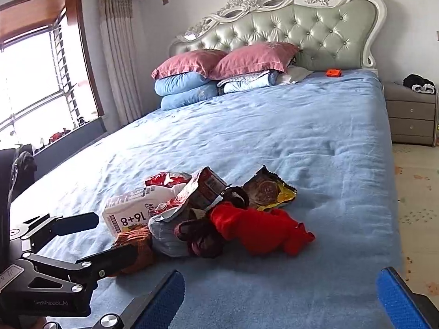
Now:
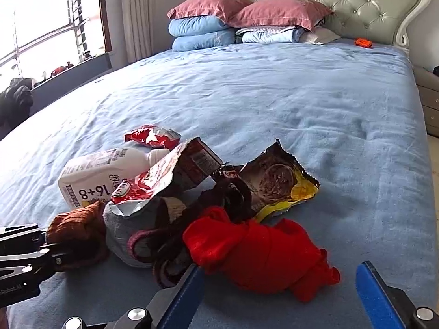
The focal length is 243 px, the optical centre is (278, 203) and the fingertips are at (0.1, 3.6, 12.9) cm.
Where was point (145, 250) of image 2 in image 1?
[186, 234]
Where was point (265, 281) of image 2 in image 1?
[263, 240]
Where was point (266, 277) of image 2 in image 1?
[263, 237]
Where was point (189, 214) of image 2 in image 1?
[211, 211]
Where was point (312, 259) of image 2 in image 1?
[291, 225]
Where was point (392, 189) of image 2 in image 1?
[353, 183]
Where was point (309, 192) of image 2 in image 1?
[290, 196]
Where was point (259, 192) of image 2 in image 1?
[255, 200]
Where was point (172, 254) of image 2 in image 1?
[203, 233]
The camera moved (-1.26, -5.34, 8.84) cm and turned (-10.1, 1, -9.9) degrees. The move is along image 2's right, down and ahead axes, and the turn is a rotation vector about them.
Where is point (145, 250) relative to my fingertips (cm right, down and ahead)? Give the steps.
In image 1: (186, 234)
Lens distortion: too large to triangulate
Depth by eye ≈ 12.6 cm
Right of the camera ≈ -7.9 cm
Down from the camera ≈ 2.8 cm
From the fingertips = (right, down, depth) - fingertips = (-7.9, 2.8, 12.6) - (0.1, 3.6, 12.9) = (-8.0, -0.8, -0.3) cm
Between the fingers? no
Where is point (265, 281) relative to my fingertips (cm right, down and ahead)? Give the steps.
In image 1: (263, 240)
Lens distortion: small
Without the rotation = (263, 240) rotated by (10.1, -1, 9.9) degrees = (257, 194)
Shift in y = 194 - 281 = -87 px
Pixels from centre = 194 - 203 = -9 px
Depth = (focal length * move down - pixels from centre * move ahead) / shift = (243 * (-5.34) - (-9) * 8.84) / (-87) = (-1297.62 - (-79.56)) / (-87) = -1218.06 / (-87) = 14.0 cm
Right of the camera ≈ -0.8 cm
Down from the camera ≈ 4.7 cm
From the fingertips = (right, down, depth) - fingertips = (-0.8, 4.7, 14.0) - (0.1, 3.6, 12.9) = (-0.9, 1.1, 1.1) cm
Between the fingers? maybe
